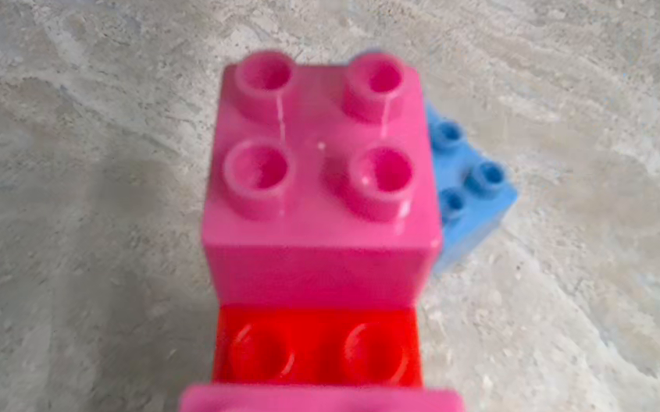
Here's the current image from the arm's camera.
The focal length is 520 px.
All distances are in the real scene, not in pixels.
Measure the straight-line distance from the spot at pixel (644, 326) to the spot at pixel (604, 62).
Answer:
10.3 cm.
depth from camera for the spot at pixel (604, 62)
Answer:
20.9 cm.
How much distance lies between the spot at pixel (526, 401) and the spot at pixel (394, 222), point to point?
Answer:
8.8 cm.
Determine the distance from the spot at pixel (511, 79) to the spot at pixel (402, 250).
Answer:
14.9 cm.
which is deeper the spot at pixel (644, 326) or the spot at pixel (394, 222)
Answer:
The spot at pixel (644, 326).
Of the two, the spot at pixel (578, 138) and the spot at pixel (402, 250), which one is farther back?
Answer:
The spot at pixel (578, 138).
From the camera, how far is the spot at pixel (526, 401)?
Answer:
13.5 cm.
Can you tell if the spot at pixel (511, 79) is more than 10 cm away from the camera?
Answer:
Yes.
